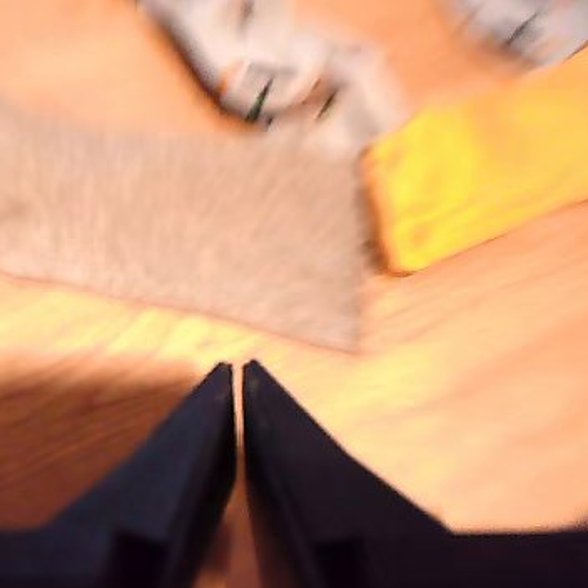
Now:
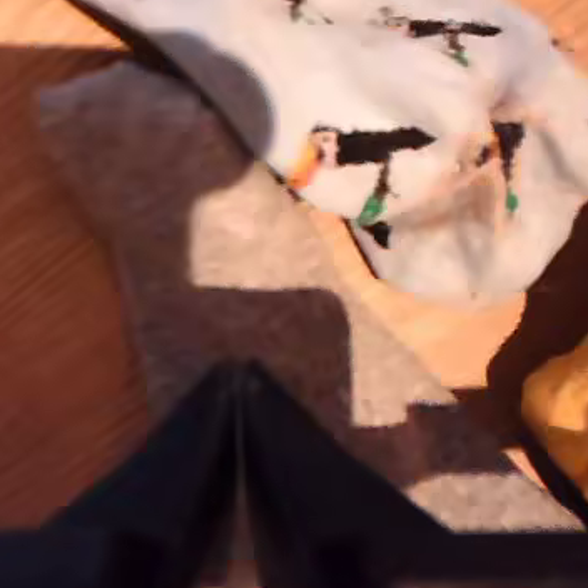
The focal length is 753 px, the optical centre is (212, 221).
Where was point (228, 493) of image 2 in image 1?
on the gripper
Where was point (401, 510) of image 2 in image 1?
on the gripper
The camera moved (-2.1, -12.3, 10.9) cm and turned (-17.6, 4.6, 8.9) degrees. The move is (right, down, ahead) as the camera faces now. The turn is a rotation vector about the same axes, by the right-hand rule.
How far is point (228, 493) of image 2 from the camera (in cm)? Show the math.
Match in image 1: it moves with the camera, so can't triangulate
Estimated depth ~ 11.5 cm
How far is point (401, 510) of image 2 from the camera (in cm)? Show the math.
Match in image 1: it moves with the camera, so can't triangulate
Estimated depth ~ 8.3 cm
